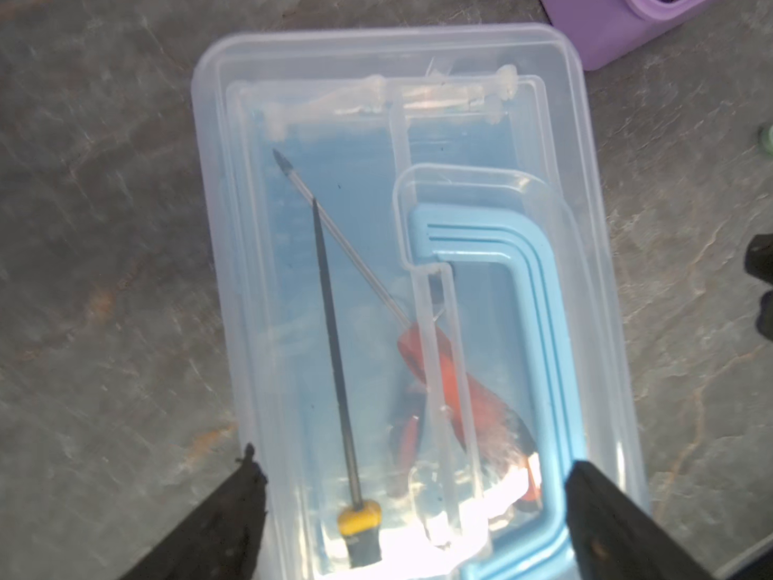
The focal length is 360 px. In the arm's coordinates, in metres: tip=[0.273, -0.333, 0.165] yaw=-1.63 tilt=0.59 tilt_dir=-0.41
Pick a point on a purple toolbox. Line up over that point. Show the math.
Purple toolbox: pixel (609, 7)
Where the gripper would land: (357, 380)
Offset right in the picture ≈ 0.156 m
Offset up in the picture ≈ 0.226 m
Picture right, in the arm's axes = (cos(yaw), sin(yaw)) = (cos(-1.63), sin(-1.63)) = (-0.059, -0.998)
Picture up, in the arm's axes = (-sin(yaw), cos(yaw)) = (0.998, -0.059)
Move = offset right × picture right + offset up × picture up = 0.156 × (-0.059, -0.998) + 0.226 × (0.998, -0.059) = (0.216, -0.169) m
New position = tip + move = (0.273, -0.333) + (0.216, -0.169) = (0.489, -0.502) m
Distance to move = √(0.216² + (-0.169)²) = 0.274 m
Lined up before the move (within 0.02 m)? 0.274 ≥ 0.02, so no
